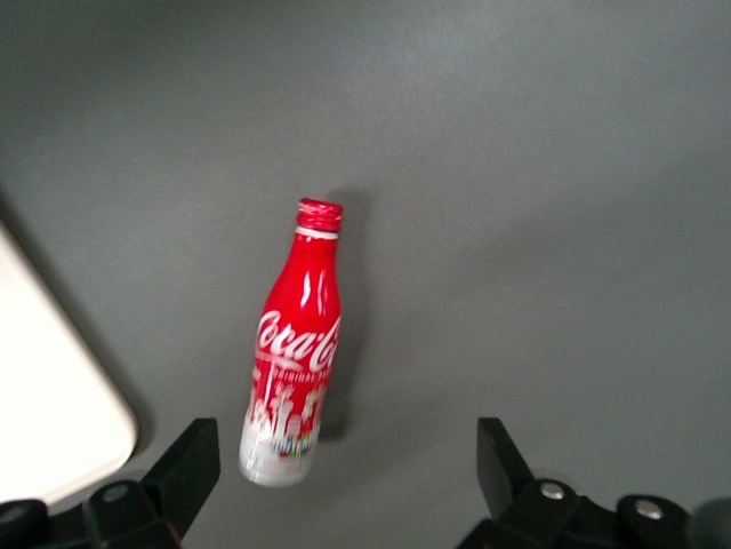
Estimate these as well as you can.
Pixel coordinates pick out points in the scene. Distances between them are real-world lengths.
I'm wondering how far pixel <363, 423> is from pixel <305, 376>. Roughly 9 centimeters.
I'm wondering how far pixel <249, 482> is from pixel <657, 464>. Roughly 31 centimeters.
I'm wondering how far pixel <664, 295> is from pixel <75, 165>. Roughly 41 centimeters.
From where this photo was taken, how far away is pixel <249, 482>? About 34 centimeters.
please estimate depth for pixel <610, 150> It's roughly 29 centimeters from the lens.
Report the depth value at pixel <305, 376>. I'd say 25 centimeters.
